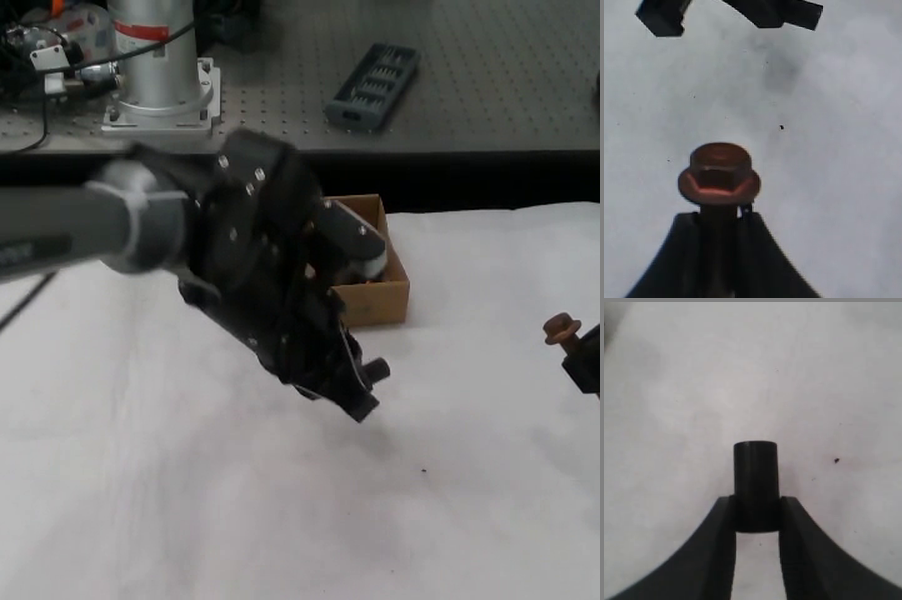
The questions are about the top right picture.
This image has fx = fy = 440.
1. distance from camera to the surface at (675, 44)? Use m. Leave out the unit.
0.372
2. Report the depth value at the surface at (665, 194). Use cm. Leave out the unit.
34.8
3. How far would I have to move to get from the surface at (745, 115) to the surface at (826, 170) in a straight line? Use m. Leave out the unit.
0.076
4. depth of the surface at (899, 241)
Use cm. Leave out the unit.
35.0
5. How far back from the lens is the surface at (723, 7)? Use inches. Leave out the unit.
15.0
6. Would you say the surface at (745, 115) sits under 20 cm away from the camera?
No
